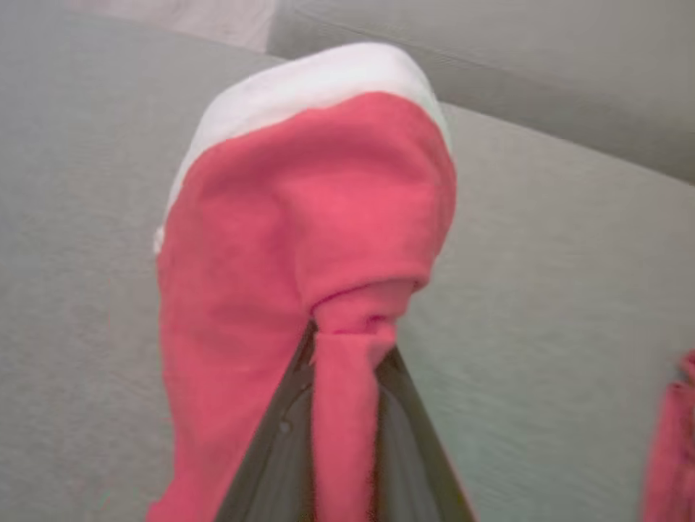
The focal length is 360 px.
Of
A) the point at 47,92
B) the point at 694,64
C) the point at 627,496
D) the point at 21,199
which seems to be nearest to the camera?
the point at 627,496

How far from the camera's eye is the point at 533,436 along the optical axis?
177 mm

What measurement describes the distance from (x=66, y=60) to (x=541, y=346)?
437 mm

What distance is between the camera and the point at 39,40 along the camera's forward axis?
332 millimetres

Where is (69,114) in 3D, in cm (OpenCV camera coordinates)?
(-21.4, -11.3, 27.4)

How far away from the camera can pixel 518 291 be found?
0.216 meters

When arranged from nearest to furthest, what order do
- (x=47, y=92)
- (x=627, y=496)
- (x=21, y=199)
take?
(x=627, y=496) → (x=21, y=199) → (x=47, y=92)

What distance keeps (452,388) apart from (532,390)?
1.74 inches

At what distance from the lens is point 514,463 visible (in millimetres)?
171

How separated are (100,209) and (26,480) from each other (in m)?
0.158

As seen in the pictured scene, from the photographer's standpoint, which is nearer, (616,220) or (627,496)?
(627,496)

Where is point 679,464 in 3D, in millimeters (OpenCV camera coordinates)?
(169, 103, 168)

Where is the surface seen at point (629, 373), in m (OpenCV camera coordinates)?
(0.161, 0.064, 0.197)

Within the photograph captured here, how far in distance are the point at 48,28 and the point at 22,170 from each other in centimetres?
20.1

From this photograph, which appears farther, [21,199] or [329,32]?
[329,32]

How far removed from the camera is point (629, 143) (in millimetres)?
384

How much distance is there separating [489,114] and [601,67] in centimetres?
11.7

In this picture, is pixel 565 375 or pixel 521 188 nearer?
pixel 565 375

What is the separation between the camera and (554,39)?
1.288ft

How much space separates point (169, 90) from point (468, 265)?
269 mm

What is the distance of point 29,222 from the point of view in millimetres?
223

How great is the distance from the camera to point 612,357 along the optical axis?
0.201 meters

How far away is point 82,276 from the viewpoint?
8.10 inches
